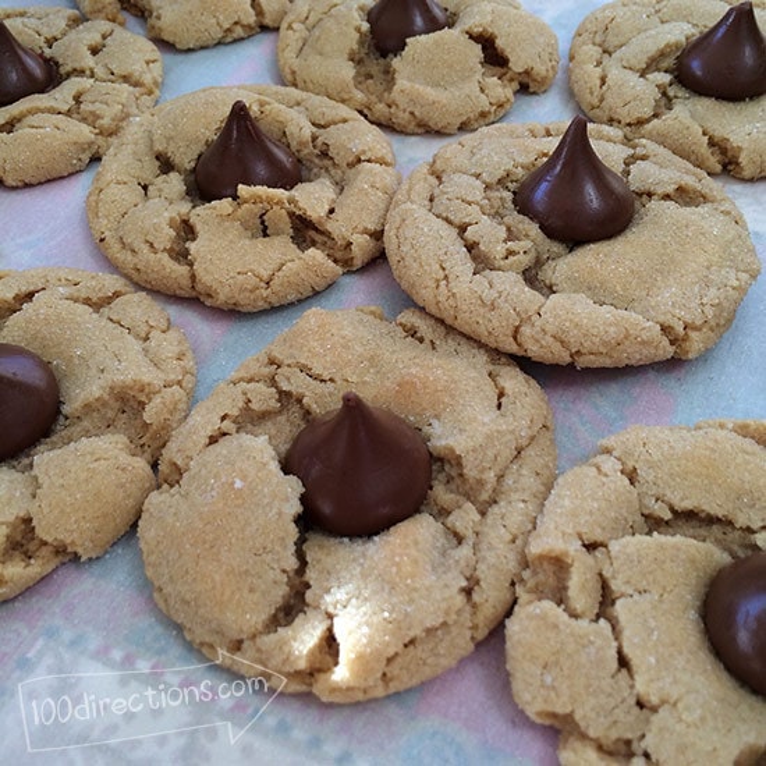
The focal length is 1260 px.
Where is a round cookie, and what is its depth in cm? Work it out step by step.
Pixel: (337, 580)
Edge pixels: (181, 624), (535, 385)
Size in pixels = sqrt((535 - 181)^2 + (624 - 385)^2) = 427 px
True size ≈ 6.4 cm
Distance from the camera = focal length * true size / size in pixels = 1260 * 6.4 / 427 = 18.9 cm
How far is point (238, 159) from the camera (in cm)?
23.5
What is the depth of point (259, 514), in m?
0.187
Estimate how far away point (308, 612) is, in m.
0.182
